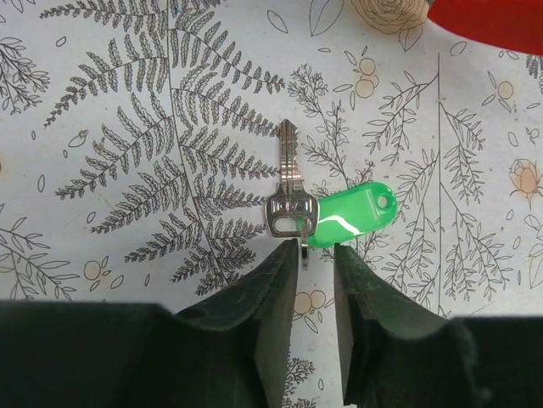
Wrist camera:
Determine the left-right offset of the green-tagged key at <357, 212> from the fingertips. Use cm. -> right by 2 centimetres
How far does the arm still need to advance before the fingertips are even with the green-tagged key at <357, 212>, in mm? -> 25 millimetres
